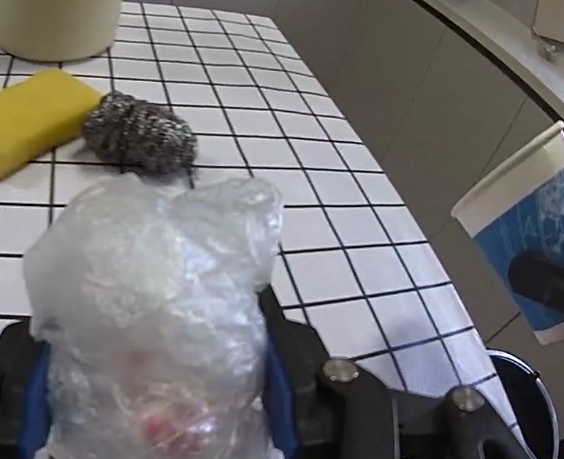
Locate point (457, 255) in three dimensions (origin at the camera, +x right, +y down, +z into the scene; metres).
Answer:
(0.630, 0.104, 1.498)

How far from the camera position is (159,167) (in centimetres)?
26.8

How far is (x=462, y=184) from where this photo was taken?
145.7 cm

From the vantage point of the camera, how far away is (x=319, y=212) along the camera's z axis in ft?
1.017

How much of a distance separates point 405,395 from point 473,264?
149.1 centimetres

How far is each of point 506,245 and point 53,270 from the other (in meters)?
0.175

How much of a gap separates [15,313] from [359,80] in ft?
6.254

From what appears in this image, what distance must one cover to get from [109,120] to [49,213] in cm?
6.8

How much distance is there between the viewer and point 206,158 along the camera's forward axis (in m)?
0.307

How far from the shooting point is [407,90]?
1.644 m

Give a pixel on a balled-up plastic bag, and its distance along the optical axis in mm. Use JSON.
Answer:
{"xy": [161, 345], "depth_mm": 82}

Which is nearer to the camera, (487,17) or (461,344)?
(461,344)

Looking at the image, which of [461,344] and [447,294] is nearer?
[461,344]

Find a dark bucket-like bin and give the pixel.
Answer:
(523, 403)

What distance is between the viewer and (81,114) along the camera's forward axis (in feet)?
0.864

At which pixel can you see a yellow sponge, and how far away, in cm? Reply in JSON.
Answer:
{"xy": [24, 122], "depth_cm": 23.5}

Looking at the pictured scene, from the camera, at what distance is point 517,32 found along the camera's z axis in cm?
158.7

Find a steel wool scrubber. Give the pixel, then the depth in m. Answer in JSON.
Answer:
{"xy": [139, 131], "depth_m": 0.253}

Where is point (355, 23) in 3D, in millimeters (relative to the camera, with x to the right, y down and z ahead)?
(367, -880, 1809)

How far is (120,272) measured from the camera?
3.22 inches

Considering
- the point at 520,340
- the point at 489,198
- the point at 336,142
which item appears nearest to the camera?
the point at 489,198
